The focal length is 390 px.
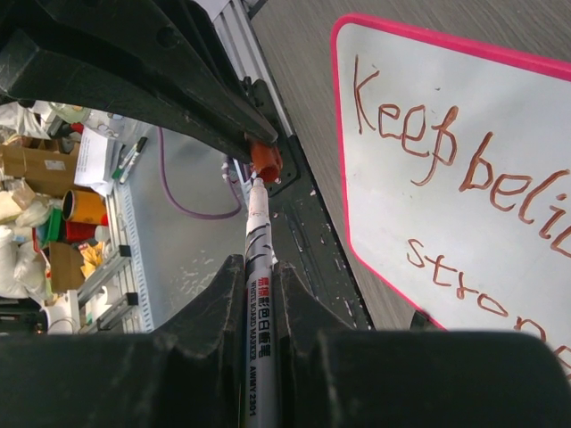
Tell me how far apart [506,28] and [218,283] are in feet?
1.451

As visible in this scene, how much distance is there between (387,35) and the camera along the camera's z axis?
25.0 cm

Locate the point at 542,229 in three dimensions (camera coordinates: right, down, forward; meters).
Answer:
(0.151, 0.009, 0.232)

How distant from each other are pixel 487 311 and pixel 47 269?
294.4 cm

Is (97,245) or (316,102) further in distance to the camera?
(97,245)

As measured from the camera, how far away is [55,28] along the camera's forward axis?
0.125 meters

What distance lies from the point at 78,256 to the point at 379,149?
9.309 feet

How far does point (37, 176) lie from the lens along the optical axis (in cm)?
275.0

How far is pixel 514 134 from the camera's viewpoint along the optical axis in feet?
0.706

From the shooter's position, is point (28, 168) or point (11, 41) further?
point (28, 168)

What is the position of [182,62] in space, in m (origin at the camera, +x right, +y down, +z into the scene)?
(-0.042, -0.061, 0.154)

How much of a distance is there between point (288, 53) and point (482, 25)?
28.9cm

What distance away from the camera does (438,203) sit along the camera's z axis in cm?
29.7

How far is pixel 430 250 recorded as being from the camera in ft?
1.098

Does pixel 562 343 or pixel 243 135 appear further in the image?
pixel 562 343

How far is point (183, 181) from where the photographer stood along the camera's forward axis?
77.3 centimetres

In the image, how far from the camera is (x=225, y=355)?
0.075 m

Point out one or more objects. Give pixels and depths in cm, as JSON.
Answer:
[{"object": "white marker", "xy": [259, 303], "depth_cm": 11.7}]
